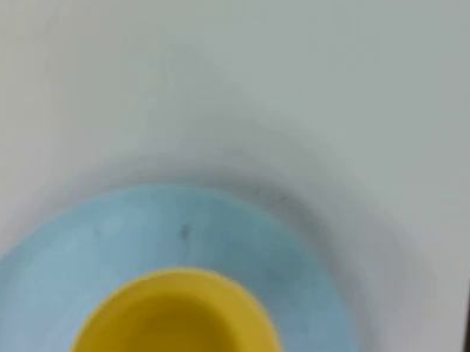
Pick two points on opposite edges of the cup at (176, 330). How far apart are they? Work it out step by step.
Actual size ≈ 8.7 cm
Edge pixels: (79, 330), (274, 330)
Size in pixels = 274 - 79 = 195 px
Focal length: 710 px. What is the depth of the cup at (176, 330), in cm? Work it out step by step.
Distance from the camera = focal length · actual size / size in pixels = 710 · 8.7 / 195 = 31.7 cm
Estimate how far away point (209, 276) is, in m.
0.33
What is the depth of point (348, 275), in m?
0.35
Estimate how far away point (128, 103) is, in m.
0.34
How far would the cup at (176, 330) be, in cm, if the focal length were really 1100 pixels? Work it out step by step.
Distance from the camera = focal length · actual size / size in pixels = 1100 · 8.7 / 195 = 49.1 cm
